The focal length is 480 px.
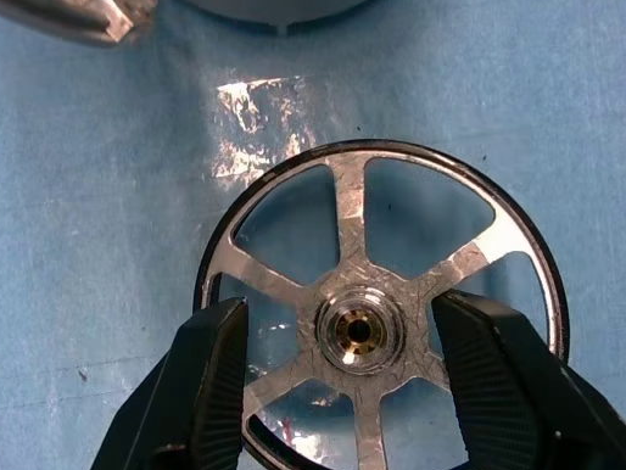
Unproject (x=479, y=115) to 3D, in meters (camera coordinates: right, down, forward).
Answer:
(0.045, -0.033, 0.133)

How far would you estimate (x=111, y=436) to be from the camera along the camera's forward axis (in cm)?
6.5

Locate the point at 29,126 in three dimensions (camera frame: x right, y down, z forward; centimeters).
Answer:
(-7.7, -3.0, 12.7)

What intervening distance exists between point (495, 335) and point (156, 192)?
0.092 meters

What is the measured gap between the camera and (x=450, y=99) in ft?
0.434

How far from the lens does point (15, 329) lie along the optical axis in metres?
0.131

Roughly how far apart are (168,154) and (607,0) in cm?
12.5

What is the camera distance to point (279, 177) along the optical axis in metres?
0.124

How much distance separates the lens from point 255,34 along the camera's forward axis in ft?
0.418

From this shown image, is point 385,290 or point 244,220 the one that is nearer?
point 385,290

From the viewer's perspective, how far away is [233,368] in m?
0.084

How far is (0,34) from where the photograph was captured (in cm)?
12.6

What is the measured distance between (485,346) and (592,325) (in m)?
0.083

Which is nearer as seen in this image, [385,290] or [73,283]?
[385,290]

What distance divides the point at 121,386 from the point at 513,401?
108 millimetres

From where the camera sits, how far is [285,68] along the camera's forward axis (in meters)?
0.129

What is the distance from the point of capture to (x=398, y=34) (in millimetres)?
130

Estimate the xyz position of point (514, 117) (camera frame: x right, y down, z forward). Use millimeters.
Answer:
(55, -32, 134)

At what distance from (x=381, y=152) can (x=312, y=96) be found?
0.026m

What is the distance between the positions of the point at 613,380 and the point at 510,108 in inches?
3.38

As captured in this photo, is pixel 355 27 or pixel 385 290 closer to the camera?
pixel 385 290
